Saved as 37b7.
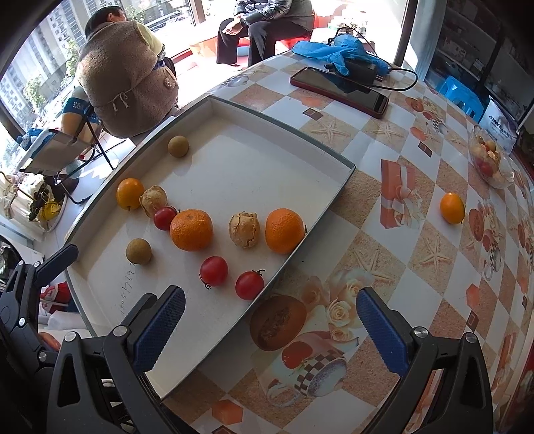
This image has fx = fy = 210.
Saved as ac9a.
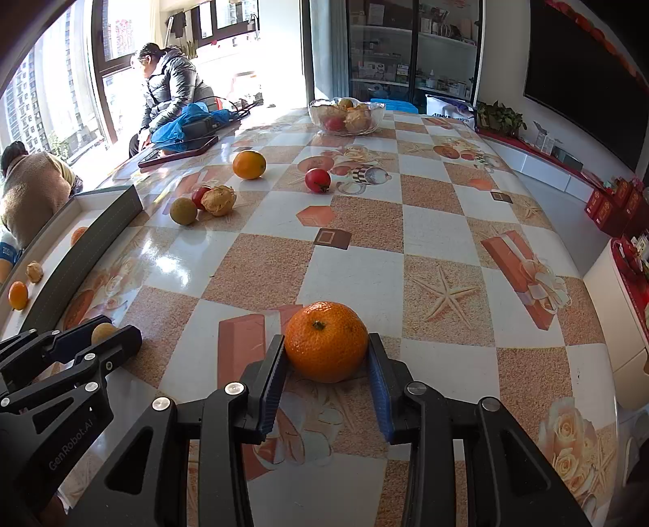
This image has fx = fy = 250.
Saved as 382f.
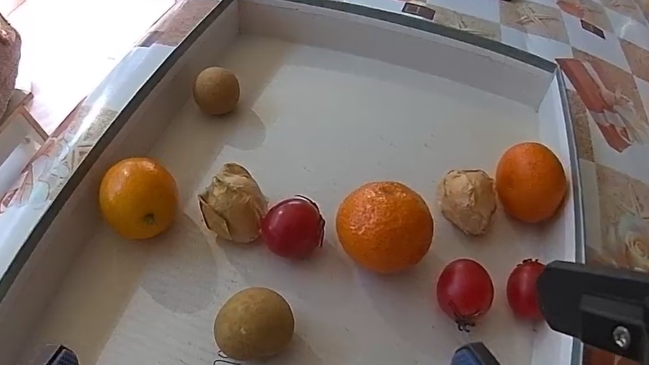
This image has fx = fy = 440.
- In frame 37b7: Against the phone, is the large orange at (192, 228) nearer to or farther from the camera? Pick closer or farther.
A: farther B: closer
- B
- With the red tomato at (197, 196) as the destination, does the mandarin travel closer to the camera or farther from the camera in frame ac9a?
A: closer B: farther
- B
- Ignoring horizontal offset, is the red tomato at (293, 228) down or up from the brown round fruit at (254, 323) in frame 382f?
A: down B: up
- B
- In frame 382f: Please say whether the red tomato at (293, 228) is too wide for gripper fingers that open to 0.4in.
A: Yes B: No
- A
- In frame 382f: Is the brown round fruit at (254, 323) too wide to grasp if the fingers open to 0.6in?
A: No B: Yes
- B
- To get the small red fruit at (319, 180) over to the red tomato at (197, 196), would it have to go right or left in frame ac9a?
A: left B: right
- A
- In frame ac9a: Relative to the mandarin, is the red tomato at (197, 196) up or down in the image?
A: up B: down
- A
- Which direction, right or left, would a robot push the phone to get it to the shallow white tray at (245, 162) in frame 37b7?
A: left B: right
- A
